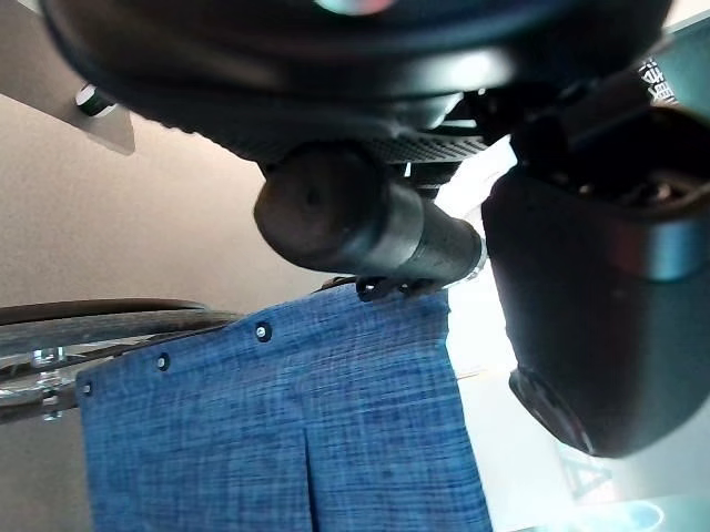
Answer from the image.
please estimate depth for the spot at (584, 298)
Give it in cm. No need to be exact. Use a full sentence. The distance between the lens and the spot at (584, 298) is 7 cm.
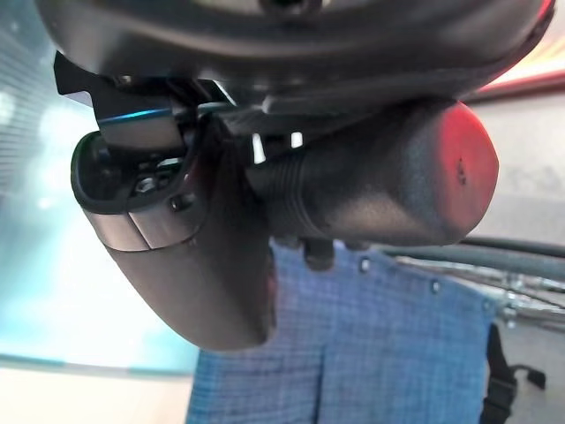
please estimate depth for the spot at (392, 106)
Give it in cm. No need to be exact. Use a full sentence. The distance between the lens and the spot at (392, 106) is 6 cm.
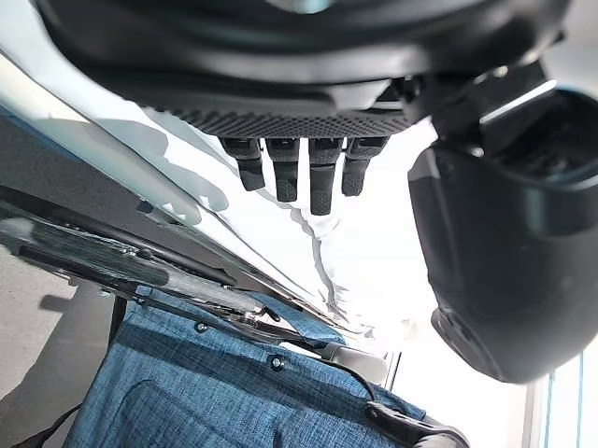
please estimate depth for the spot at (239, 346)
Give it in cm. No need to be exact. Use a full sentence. The distance between the lens and the spot at (239, 346) is 34 cm.
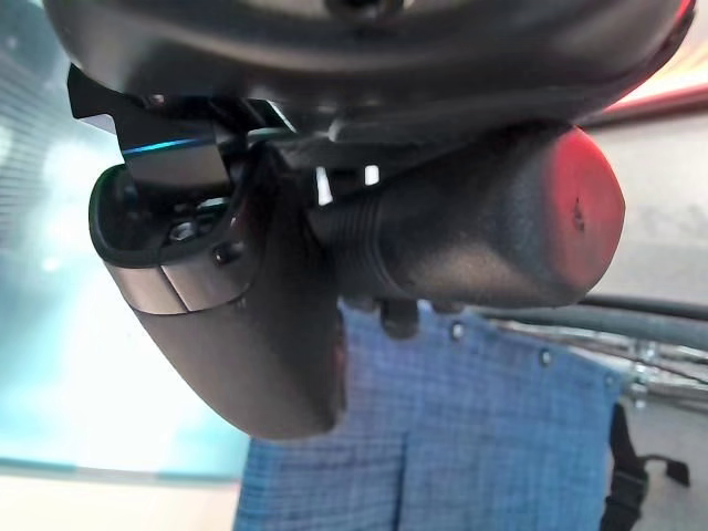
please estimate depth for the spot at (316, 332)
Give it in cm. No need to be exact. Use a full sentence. The distance between the lens and the spot at (316, 332) is 9 cm.
